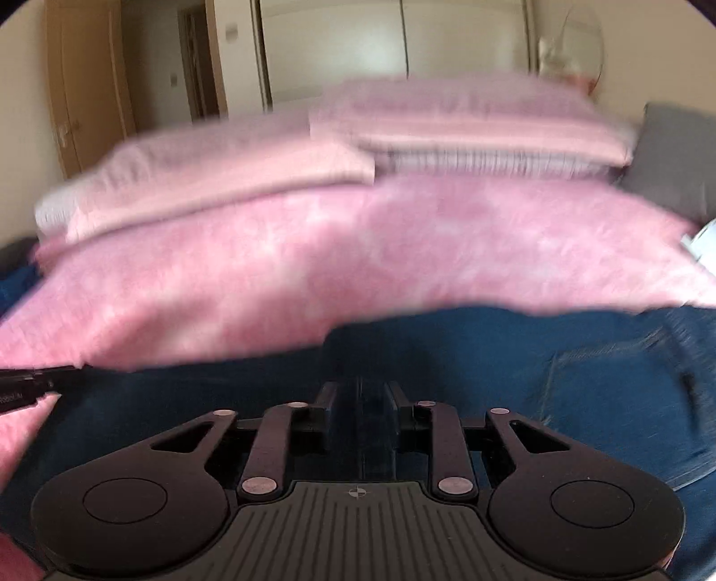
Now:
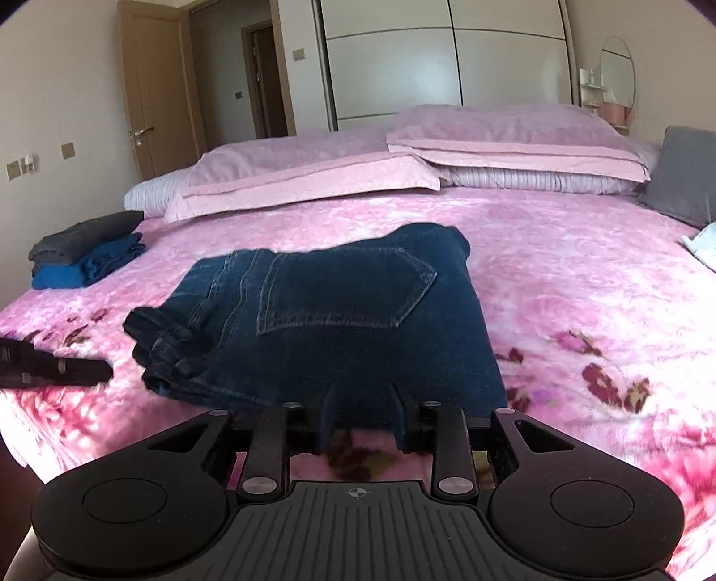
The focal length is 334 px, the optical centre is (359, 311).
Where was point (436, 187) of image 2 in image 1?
[370, 178]
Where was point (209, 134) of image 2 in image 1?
[141, 128]
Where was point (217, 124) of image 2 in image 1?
[151, 116]
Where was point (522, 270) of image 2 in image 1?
hidden
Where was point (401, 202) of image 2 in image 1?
[325, 201]
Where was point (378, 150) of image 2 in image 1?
[298, 138]
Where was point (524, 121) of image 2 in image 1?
[480, 93]
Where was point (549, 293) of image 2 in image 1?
hidden
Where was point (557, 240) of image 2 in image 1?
[531, 252]
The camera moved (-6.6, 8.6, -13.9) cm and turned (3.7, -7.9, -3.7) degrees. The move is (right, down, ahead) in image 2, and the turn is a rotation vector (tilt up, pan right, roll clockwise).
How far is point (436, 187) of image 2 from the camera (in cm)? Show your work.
Same point in image 1: (370, 178)
Lens distortion: too large to triangulate
Estimated depth ≈ 73.6 cm
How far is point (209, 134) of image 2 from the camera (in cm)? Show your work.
Same point in image 1: (141, 128)
Lens distortion: too large to triangulate
Estimated depth ≈ 310.4 cm
